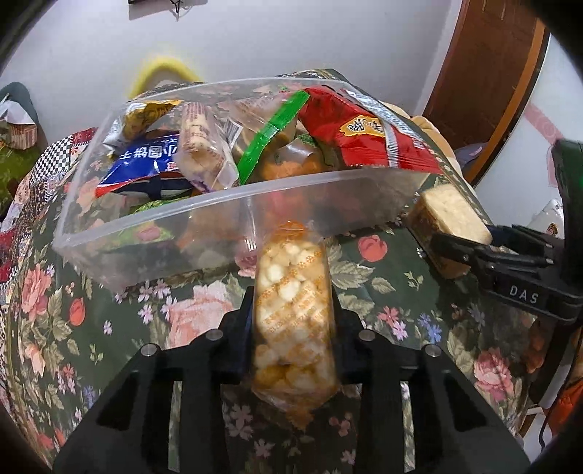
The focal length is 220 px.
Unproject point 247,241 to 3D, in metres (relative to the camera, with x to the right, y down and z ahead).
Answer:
(-0.027, 0.004, 0.135)

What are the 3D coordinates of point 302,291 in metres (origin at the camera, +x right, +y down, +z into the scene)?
(0.004, 0.022, 0.085)

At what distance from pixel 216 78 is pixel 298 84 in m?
1.185

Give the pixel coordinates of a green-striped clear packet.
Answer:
[270, 135]

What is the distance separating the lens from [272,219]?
0.402 ft

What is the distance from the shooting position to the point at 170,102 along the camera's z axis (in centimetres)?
14.4

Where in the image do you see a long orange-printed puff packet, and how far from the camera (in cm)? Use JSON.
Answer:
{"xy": [295, 306], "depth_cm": 8.2}

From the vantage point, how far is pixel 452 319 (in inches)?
5.28

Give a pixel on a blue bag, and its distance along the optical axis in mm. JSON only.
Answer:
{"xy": [146, 164], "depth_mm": 132}

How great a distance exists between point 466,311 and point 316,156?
177 millimetres

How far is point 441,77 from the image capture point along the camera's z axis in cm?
126.5

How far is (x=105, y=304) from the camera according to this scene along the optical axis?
12.1cm

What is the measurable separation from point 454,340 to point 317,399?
0.134 m

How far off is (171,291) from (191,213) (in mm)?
73

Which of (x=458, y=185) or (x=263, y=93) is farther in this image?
(x=458, y=185)

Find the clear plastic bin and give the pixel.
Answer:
[226, 204]

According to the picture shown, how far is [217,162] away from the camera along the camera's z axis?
11.3cm

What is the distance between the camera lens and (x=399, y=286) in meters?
0.151

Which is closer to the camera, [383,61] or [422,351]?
[422,351]

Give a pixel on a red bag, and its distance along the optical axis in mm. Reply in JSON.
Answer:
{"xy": [364, 135], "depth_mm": 106}

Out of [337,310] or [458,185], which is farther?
[458,185]

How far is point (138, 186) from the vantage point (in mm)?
132
